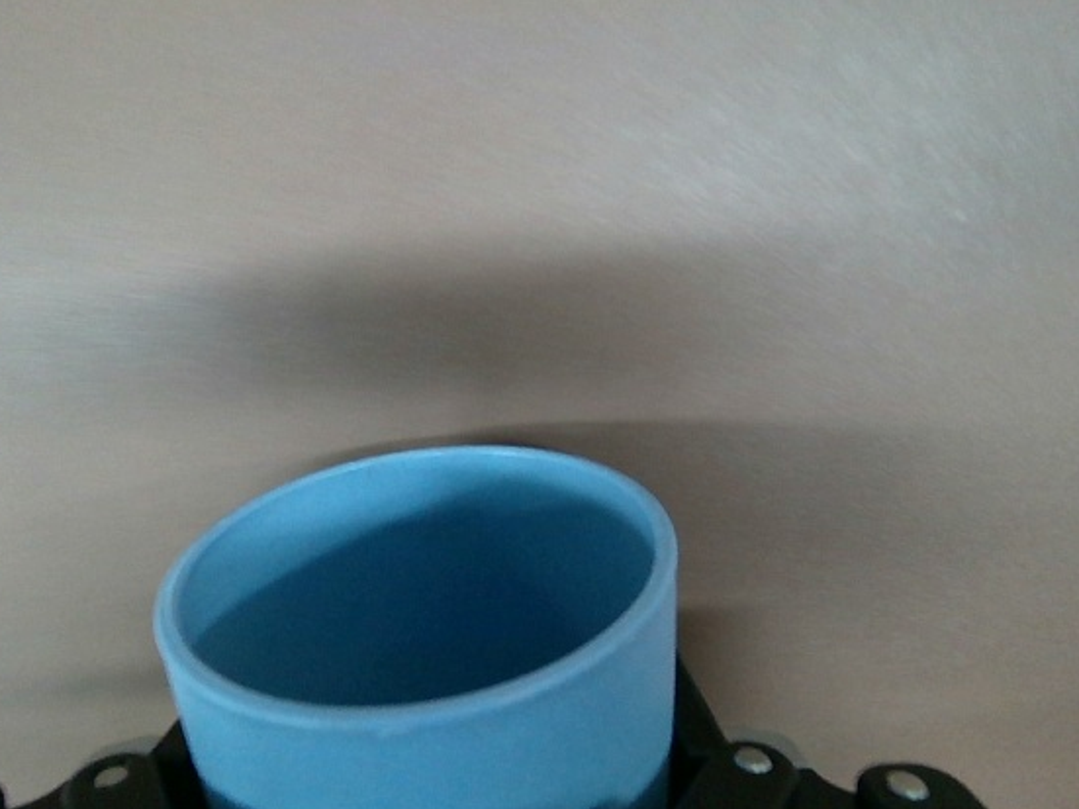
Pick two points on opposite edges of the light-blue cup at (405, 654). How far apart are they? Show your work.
Real size ≈ 7.1 cm
Opposite edges: (161, 654), (674, 654)
Size in the image = 674 - 161 = 513 px
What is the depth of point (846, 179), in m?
0.141
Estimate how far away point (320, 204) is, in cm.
15.6
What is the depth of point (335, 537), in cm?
14.8
